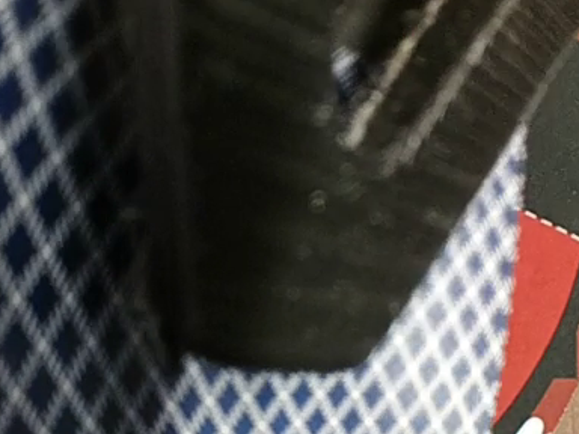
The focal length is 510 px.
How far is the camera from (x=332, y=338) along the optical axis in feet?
0.118

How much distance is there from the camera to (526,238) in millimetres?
182

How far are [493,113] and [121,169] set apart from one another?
30mm

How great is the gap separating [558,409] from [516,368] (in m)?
0.024

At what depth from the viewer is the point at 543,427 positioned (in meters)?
0.156

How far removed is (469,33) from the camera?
3.6 centimetres

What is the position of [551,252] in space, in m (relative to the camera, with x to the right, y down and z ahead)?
(0.103, 0.011, 0.181)

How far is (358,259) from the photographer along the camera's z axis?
0.035 metres

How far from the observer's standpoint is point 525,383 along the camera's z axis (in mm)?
162

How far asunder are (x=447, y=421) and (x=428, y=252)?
0.029 meters

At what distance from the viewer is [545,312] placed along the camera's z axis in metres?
0.172

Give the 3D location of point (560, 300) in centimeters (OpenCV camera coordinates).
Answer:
(10.4, 2.9, 17.4)

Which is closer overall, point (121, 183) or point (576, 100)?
point (121, 183)

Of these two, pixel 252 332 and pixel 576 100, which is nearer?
pixel 252 332

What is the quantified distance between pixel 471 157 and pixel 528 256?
16.3 centimetres

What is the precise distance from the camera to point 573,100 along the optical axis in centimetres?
21.1

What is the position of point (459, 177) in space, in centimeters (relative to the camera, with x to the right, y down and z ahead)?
(1.3, -0.3, 3.7)

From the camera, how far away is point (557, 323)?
171mm

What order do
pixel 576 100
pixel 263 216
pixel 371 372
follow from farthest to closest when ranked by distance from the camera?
pixel 576 100, pixel 371 372, pixel 263 216

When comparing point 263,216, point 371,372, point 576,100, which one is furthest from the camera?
point 576,100
